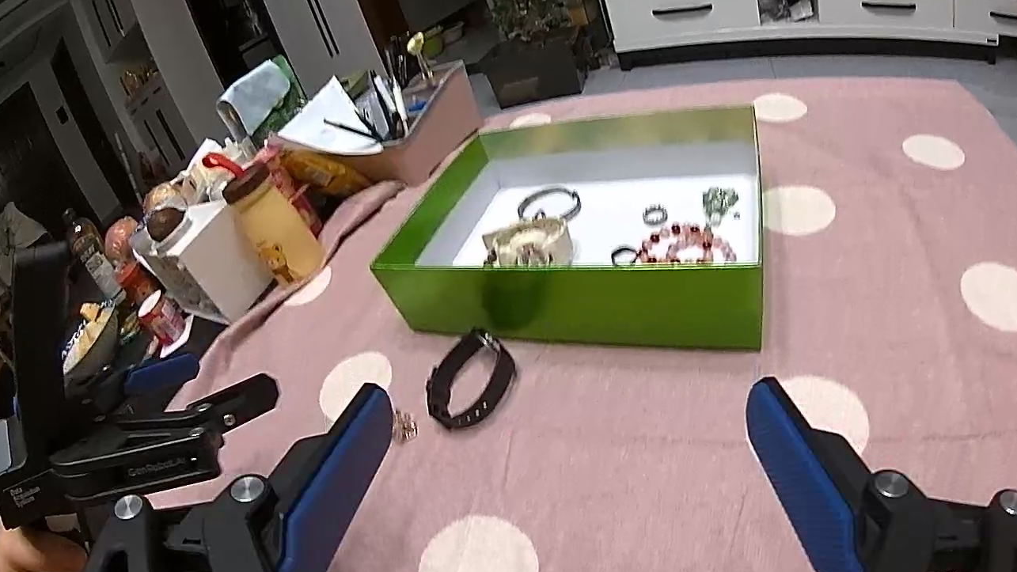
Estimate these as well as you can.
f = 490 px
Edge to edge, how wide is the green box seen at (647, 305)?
29.7 centimetres
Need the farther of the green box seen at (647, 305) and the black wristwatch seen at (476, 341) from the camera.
the black wristwatch
